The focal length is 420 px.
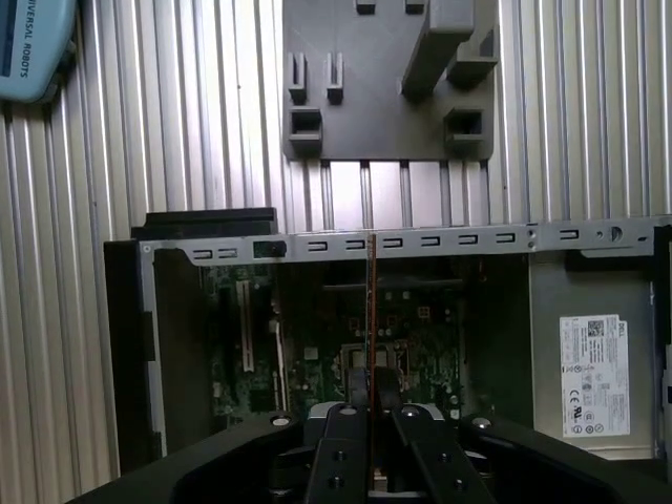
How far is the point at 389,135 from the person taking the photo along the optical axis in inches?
16.00

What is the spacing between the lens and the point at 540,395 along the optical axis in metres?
0.263

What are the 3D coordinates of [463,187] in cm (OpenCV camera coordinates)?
(12.6, -6.9, 41.2)

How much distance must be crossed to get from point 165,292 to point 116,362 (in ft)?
0.168

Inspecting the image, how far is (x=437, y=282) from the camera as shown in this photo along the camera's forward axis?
0.263 metres

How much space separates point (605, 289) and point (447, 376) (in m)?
0.188

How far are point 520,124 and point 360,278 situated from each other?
0.265 meters

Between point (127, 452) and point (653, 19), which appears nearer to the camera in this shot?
point (127, 452)

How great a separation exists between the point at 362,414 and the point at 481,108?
32.9 cm

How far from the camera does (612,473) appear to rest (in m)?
0.086

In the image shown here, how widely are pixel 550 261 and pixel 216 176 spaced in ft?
1.018

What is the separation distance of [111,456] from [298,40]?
1.524 ft

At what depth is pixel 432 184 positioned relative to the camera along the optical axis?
0.412m

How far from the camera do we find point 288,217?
416mm

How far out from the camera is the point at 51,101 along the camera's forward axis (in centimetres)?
41.4

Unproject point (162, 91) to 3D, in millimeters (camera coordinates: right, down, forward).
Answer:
(-175, -165, 414)

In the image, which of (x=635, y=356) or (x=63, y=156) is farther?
(x=63, y=156)

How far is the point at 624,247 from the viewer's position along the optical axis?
0.800ft

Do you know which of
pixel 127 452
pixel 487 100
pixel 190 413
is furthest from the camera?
pixel 487 100

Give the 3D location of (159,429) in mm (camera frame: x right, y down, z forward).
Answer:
(-111, 109, 258)

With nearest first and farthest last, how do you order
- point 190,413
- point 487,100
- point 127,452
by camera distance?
point 127,452
point 190,413
point 487,100

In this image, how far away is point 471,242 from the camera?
0.244 meters

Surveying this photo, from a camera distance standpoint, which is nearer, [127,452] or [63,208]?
[127,452]
